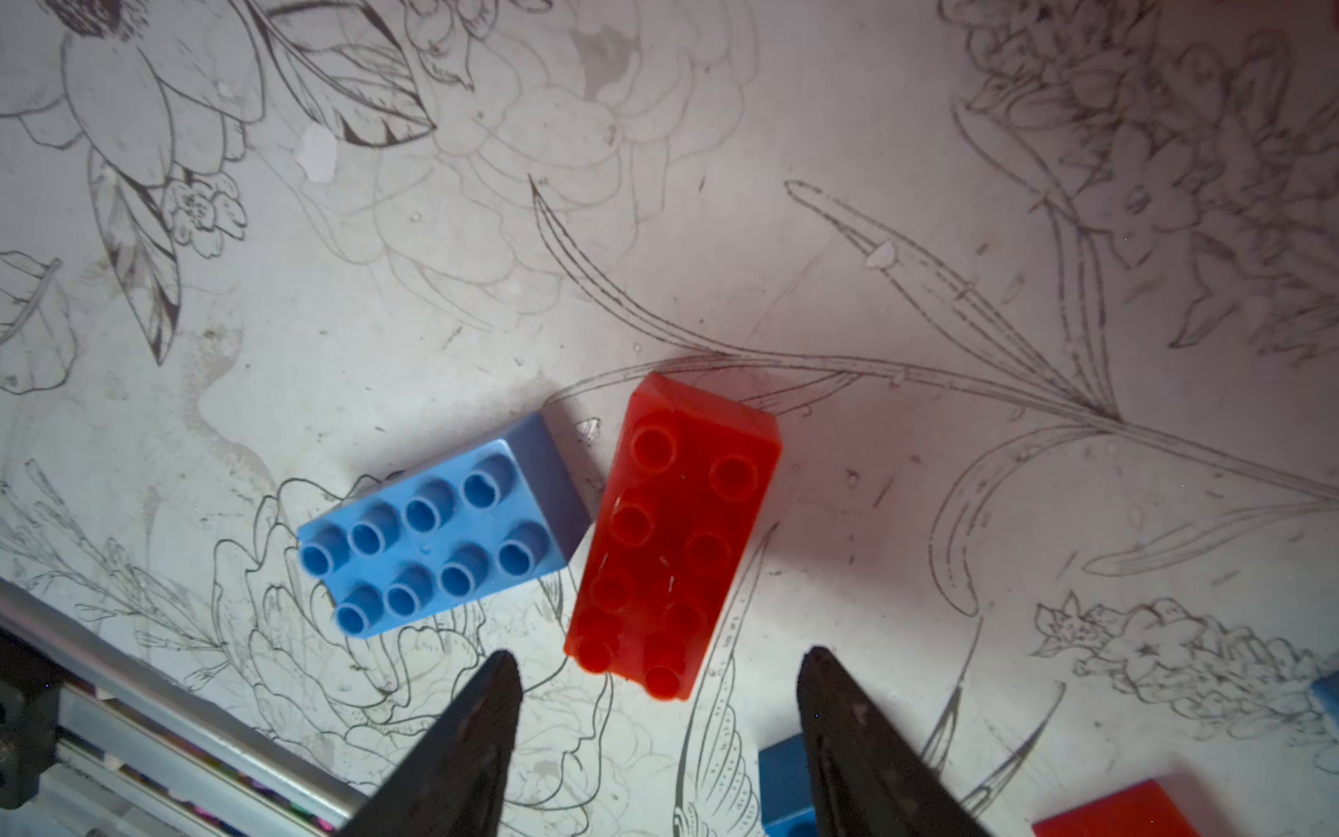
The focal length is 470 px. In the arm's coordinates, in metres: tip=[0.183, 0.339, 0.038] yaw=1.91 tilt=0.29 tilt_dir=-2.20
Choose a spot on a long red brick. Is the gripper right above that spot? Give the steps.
Long red brick: pixel (673, 536)
Where the gripper would land: (668, 644)
Gap right in the picture ≈ 0.000 m
Gap up in the picture ≈ 0.024 m
Picture right, in the arm's axes = (cos(yaw), sin(yaw)) = (cos(1.91), sin(1.91)) = (-0.333, 0.943)
Picture up, in the arm's axes = (-sin(yaw), cos(yaw)) = (-0.943, -0.333)
Move = gap right · picture right + gap up · picture up = 0.000 · (-0.333, 0.943) + 0.024 · (-0.943, -0.333) = (-0.023, -0.008) m
Target = tip + move = (0.183, 0.339) + (-0.023, -0.008) = (0.160, 0.331) m
Length of the move = √((-0.023)² + (-0.008)²) = 0.024 m
Lined up (within 0.02 m)? 0.024 ≥ 0.02, so no
